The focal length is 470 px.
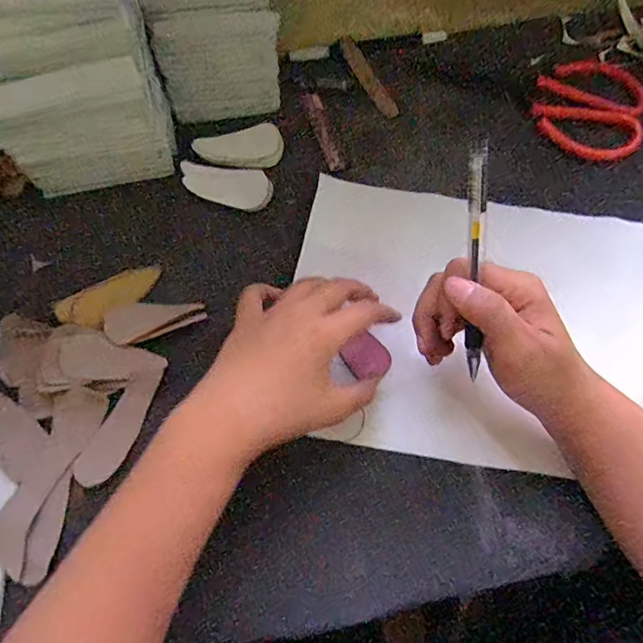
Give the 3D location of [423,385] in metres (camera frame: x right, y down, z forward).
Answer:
(0.073, 0.046, 0.336)

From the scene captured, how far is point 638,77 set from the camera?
0.416m

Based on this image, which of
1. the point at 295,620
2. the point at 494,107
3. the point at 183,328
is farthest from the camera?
the point at 494,107

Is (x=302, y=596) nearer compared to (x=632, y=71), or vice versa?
(x=302, y=596)

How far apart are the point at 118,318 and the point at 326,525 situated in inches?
8.23

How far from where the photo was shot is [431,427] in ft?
1.087

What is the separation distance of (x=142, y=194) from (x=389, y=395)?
24.6cm

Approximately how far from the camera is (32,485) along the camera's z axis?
0.311 metres

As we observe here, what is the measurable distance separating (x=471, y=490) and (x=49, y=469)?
0.285m

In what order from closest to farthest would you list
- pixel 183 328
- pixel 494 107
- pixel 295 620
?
pixel 295 620, pixel 183 328, pixel 494 107

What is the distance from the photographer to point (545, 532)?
30.6 centimetres

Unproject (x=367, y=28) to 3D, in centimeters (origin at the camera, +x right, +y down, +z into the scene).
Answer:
(4.1, -26.3, 42.3)

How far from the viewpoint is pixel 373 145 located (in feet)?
1.341

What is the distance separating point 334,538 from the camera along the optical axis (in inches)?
12.69

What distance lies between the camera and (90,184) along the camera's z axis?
36.4 centimetres

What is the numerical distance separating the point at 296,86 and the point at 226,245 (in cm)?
16.5

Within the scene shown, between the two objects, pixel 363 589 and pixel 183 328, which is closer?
pixel 363 589

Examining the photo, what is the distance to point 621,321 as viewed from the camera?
1.168 ft

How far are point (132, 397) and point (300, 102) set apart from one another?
0.931 ft

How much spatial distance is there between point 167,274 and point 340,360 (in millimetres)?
146

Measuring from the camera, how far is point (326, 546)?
320 mm

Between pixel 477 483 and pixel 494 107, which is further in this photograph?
pixel 494 107

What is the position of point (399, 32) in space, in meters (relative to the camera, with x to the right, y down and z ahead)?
(0.071, -0.263, 0.428)
